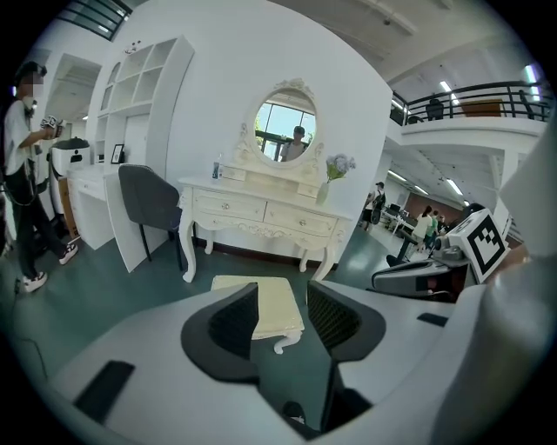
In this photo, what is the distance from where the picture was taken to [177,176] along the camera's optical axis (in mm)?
942

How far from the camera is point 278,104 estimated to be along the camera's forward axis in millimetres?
783

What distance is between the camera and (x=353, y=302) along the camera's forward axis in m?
0.069

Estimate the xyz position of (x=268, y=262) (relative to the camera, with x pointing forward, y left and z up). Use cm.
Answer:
(129.1, 12.2, -39.9)

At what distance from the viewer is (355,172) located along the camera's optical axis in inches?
39.78

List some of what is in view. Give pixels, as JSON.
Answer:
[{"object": "stool", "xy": [260, 304]}]

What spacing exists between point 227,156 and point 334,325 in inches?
43.41

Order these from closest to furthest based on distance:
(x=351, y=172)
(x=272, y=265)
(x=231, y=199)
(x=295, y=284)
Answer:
1. (x=231, y=199)
2. (x=351, y=172)
3. (x=295, y=284)
4. (x=272, y=265)

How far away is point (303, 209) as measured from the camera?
2.154ft

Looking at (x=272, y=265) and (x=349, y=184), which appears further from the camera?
(x=272, y=265)

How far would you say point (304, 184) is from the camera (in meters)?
0.894

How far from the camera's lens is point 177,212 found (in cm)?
65.5

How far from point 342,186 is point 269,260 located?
974 millimetres

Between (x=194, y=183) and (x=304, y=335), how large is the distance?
111.5cm

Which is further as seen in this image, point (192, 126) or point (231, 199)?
point (192, 126)

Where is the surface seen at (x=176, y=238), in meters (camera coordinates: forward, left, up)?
(0.787, 0.737, -0.113)

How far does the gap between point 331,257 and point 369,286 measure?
1.015m

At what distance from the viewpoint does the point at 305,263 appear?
133.5 cm
